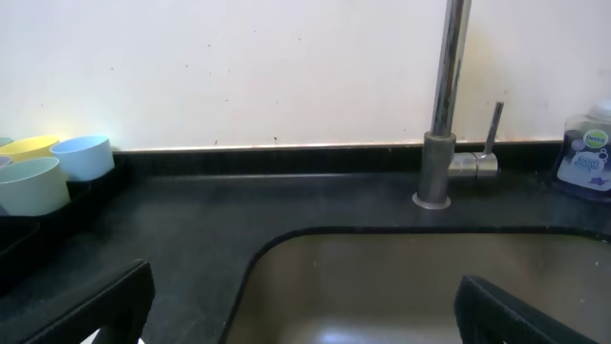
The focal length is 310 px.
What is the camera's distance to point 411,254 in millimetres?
398

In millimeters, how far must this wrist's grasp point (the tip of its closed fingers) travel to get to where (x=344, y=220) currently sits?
317

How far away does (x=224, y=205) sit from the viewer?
46.3cm

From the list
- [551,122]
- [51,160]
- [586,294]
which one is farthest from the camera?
[551,122]

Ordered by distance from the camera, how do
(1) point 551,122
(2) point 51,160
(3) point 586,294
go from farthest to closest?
(1) point 551,122, (2) point 51,160, (3) point 586,294

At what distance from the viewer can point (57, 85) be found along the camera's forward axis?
499mm

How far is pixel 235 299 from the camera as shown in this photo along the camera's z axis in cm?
29.9

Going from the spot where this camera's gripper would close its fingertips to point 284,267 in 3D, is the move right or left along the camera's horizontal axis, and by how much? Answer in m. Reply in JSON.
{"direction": "left", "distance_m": 0.024}

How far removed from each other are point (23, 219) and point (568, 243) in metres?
0.66

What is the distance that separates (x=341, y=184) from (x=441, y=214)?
154 mm

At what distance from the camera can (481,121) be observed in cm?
48.9

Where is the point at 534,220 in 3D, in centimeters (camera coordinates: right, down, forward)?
(28.3, 5.6, 38.2)

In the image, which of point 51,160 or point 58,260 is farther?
point 51,160

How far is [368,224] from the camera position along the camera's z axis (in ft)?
1.30

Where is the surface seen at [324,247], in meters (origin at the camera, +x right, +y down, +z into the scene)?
(0.026, 0.093, 0.403)

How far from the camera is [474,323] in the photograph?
0.09 metres

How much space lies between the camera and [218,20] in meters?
0.45

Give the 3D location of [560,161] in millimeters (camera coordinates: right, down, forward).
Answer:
(367, -19, 443)

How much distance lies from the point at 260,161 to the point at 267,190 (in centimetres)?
5.5

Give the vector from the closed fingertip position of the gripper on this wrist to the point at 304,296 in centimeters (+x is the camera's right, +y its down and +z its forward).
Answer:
(0.0, 12.6, 31.6)

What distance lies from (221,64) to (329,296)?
0.37 m

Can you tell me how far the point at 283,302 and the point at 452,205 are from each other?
0.26 meters

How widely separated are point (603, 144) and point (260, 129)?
0.47 meters

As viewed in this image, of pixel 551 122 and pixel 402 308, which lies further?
pixel 551 122

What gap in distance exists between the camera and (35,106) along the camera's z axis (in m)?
0.52

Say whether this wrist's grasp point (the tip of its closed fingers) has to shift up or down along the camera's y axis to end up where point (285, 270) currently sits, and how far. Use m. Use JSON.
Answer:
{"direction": "down", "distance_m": 0.085}

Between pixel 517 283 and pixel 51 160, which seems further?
pixel 51 160
